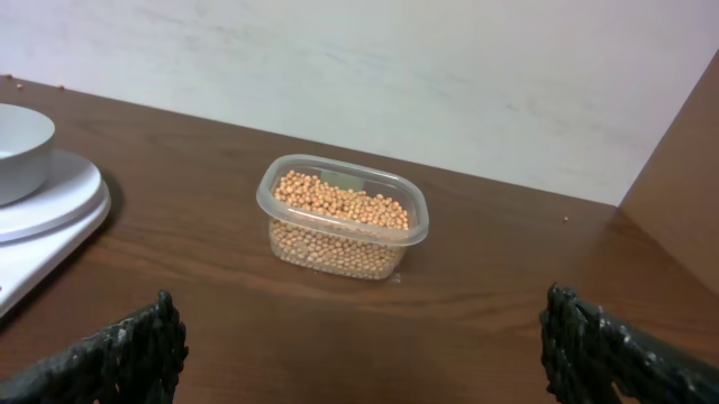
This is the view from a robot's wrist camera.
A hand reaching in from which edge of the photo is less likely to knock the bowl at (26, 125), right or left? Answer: Right
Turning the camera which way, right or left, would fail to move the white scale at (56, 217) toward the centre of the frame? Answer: Right
